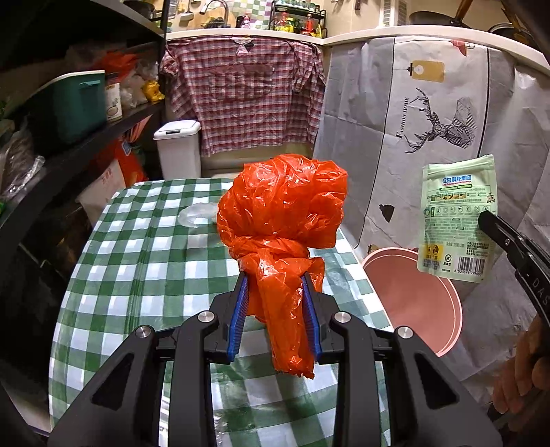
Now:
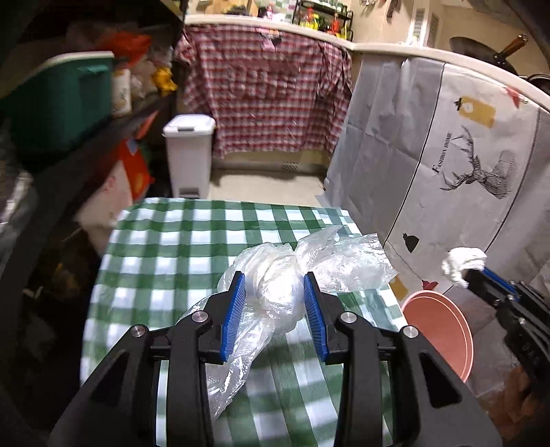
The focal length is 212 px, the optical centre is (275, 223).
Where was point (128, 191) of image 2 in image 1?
[123, 183]
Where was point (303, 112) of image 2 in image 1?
[281, 108]
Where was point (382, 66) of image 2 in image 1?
[347, 54]
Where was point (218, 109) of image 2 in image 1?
[203, 113]
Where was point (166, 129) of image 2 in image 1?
[156, 133]
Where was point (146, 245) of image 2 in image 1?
[129, 212]
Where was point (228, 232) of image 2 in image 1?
[194, 199]
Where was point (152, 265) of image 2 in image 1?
[132, 224]
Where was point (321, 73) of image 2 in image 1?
[294, 70]
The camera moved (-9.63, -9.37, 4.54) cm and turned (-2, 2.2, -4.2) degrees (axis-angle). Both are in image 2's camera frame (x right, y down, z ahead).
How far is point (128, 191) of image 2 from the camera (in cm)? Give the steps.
In image 1: (123, 183)
Lens distortion: too large to triangulate
Depth ≈ 49.0 cm
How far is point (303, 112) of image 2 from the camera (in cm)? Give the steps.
In image 1: (281, 108)
Lens distortion: too large to triangulate
Depth ≈ 92.5 cm
